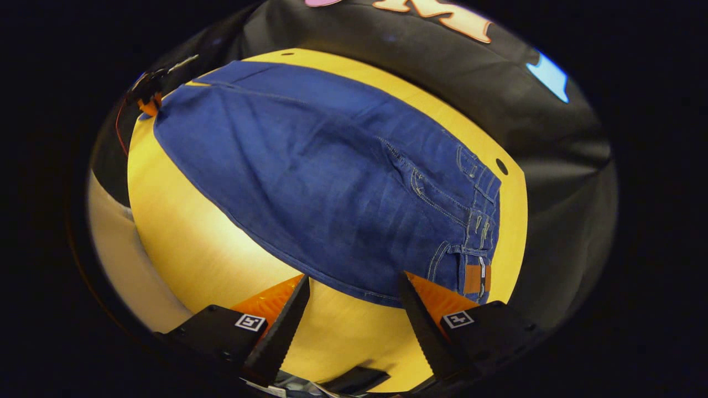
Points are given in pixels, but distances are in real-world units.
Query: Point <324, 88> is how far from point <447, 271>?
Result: 38.8 centimetres
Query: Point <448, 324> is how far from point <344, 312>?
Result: 12.1 centimetres
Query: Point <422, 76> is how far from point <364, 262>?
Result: 52.9 centimetres
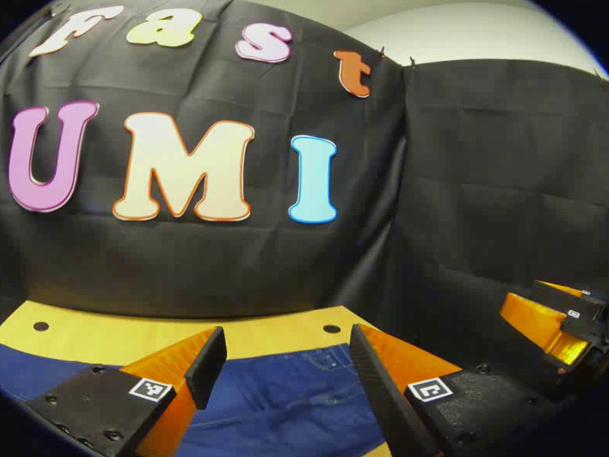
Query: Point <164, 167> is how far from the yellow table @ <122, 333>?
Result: 46.7 centimetres
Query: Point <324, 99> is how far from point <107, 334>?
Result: 97.3 centimetres
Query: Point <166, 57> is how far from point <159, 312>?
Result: 79.7 centimetres
